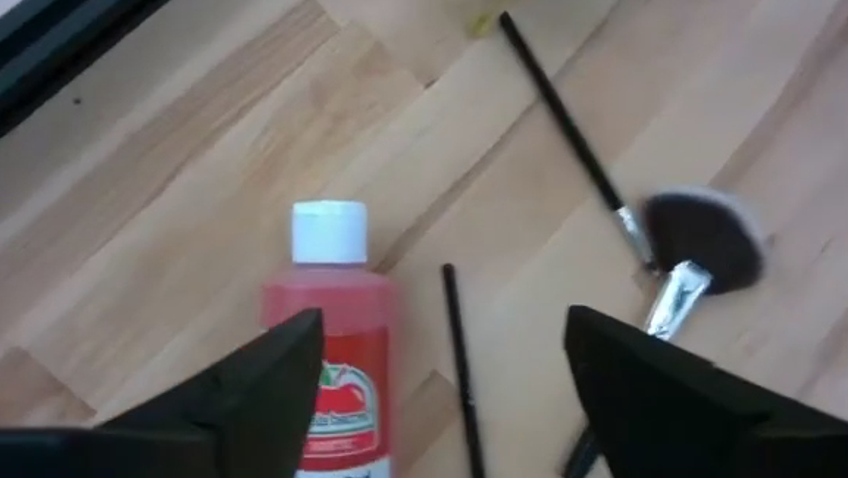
### Is the fingertip distance to the thin brush at pixel (460, 371) shorter than 2 inches?
no

